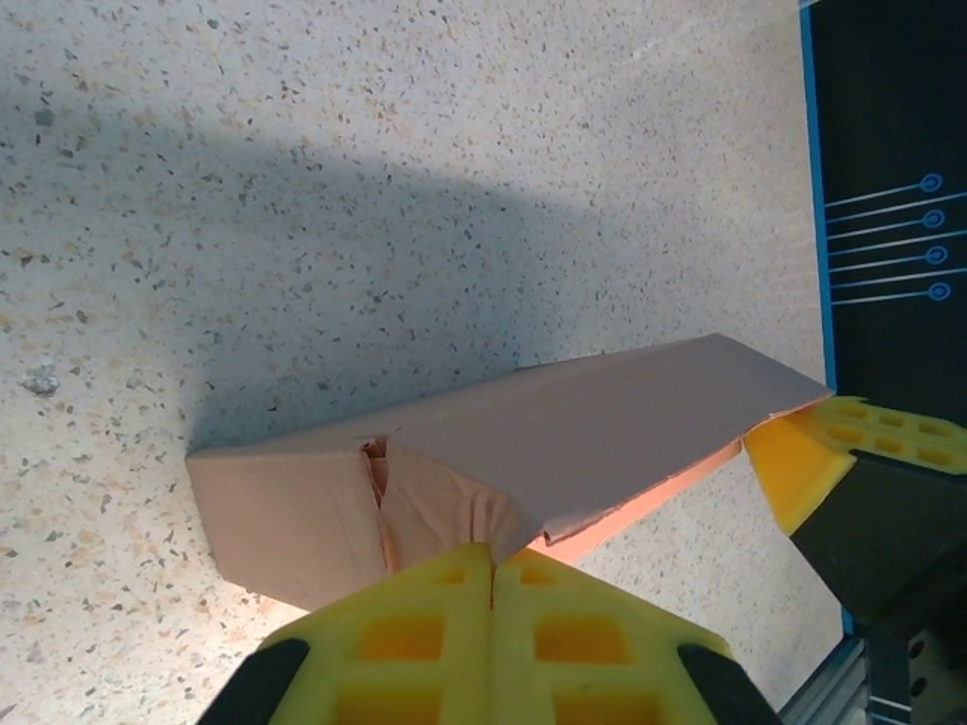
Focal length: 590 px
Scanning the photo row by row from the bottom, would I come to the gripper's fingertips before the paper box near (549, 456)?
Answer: Yes
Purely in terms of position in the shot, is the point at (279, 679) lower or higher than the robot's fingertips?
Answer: Lower
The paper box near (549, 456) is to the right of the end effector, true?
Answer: Yes
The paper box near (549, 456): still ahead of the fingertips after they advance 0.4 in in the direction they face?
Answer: Yes
